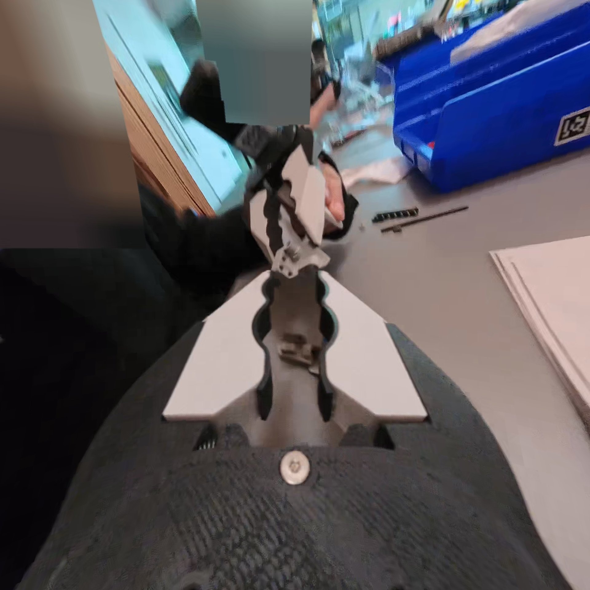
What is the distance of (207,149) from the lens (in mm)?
4166

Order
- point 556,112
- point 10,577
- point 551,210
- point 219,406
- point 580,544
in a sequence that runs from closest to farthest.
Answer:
1. point 219,406
2. point 580,544
3. point 10,577
4. point 551,210
5. point 556,112

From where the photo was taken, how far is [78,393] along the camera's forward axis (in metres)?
0.20

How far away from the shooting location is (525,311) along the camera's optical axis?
0.563ft

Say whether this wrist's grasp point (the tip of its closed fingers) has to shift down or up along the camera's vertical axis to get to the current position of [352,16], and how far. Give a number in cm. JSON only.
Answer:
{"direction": "up", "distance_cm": 443.7}

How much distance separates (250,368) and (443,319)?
177 mm

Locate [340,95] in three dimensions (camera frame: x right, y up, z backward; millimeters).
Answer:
(133, 583, -722)

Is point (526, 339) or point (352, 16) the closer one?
point (526, 339)

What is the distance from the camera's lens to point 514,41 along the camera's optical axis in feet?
1.16

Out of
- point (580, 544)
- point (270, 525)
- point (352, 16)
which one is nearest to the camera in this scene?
point (270, 525)

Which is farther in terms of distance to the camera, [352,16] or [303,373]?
[352,16]

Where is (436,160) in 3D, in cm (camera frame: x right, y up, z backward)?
(16.5, 15.7, -28.9)

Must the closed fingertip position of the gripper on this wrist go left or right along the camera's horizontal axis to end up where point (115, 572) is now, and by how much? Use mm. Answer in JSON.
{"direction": "left", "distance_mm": 27}

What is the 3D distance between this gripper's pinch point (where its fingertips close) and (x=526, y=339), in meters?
0.16

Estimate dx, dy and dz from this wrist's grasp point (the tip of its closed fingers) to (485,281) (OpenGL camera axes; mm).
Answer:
(157, -3, -52)

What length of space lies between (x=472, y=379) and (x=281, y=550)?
16.3cm

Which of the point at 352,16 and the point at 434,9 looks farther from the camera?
the point at 352,16

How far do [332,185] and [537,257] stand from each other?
17.7cm

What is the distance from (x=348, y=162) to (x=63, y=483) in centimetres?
66.7

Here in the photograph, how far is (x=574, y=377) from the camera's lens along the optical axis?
132mm

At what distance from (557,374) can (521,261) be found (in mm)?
101

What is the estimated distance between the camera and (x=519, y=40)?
1.154 ft

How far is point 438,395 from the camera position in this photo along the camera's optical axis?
0.222ft

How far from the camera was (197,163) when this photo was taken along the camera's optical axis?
387.4 cm

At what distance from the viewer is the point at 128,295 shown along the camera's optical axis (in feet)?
0.89

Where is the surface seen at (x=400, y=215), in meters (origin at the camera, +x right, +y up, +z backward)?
(0.137, 0.103, -0.321)

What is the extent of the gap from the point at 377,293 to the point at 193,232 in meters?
0.29
